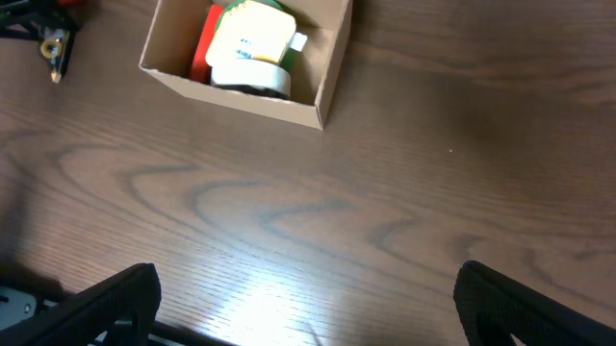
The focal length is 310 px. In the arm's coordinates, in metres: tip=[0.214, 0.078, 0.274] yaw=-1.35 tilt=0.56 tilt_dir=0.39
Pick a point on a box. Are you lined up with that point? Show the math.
Box: at (321, 15)
Going straight down, the gripper lands at: (330, 229)
Offset right in the image ≈ -0.010 m
Offset up in the image ≈ 0.258 m
Image right, in the arm's axes = (cos(yaw), sin(yaw)) = (cos(-1.35), sin(-1.35)) = (0.219, -0.976)
Image up, in the arm's axes = (-sin(yaw), cos(yaw)) = (0.976, 0.219)
Move = offset right * image right + offset up * image up = -0.010 * (0.219, -0.976) + 0.258 * (0.976, 0.219) = (0.250, 0.066) m
New position = tip + move = (0.214, 0.078) + (0.250, 0.066) = (0.464, 0.144) m
Length of the move = sqrt(0.250^2 + 0.066^2) = 0.259 m
Lined up (within 0.02 m)? 0.259 >= 0.02, so no
